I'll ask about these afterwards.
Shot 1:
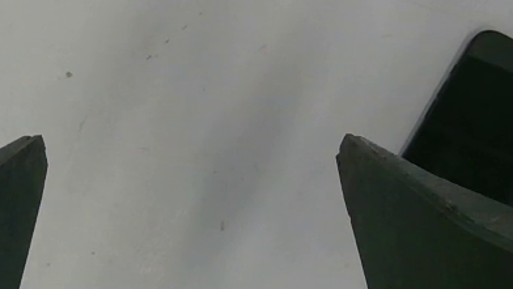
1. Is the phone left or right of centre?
Right
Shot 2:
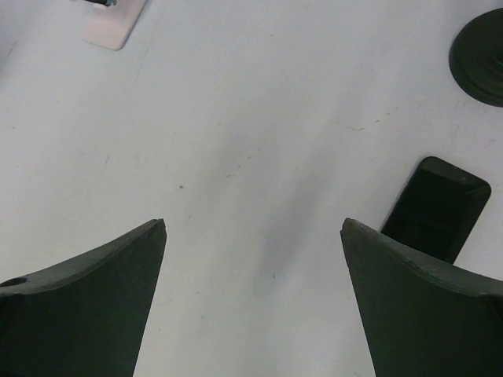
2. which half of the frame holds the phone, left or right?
Right
